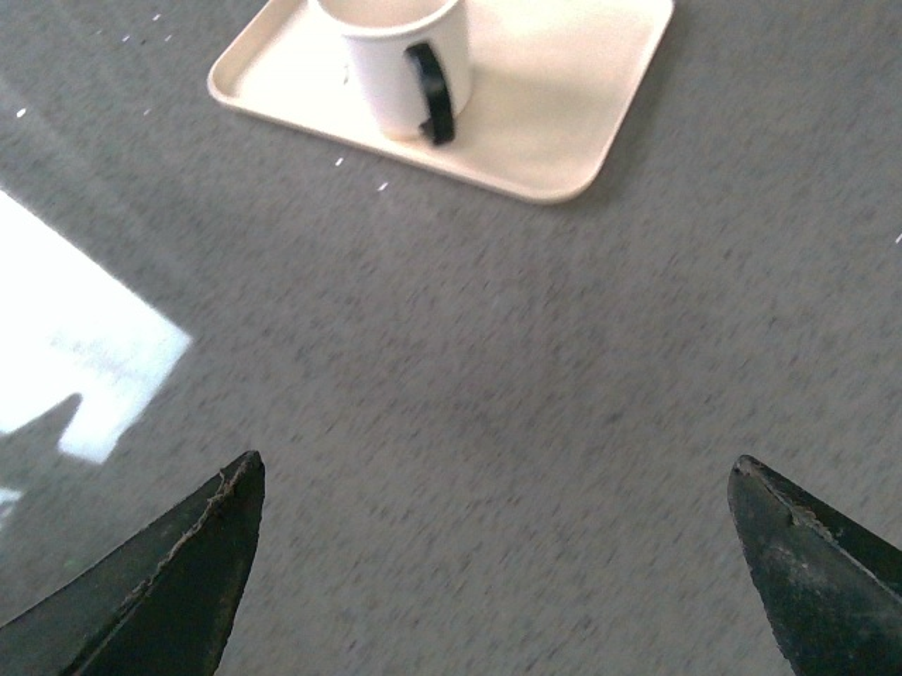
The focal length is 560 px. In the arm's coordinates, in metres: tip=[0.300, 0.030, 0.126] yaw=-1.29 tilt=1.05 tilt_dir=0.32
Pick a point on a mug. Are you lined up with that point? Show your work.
Mug: at (405, 45)
Where the gripper would land if lowered vertically: (490, 593)
Offset right in the image ≈ -0.041 m
Offset up in the image ≈ 0.262 m
Image right, in the arm's axes = (cos(yaw), sin(yaw)) = (cos(-1.29), sin(-1.29)) = (0.277, -0.961)
Image up, in the arm's axes = (-sin(yaw), cos(yaw)) = (0.961, 0.277)
Move = offset right * image right + offset up * image up = -0.041 * (0.277, -0.961) + 0.262 * (0.961, 0.277) = (0.240, 0.112) m
Target = tip + move = (0.300, 0.030) + (0.240, 0.112) = (0.540, 0.142) m
Length of the move = sqrt(0.240^2 + 0.112^2) = 0.265 m
Lined up (within 0.02 m)? 0.265 >= 0.02, so no
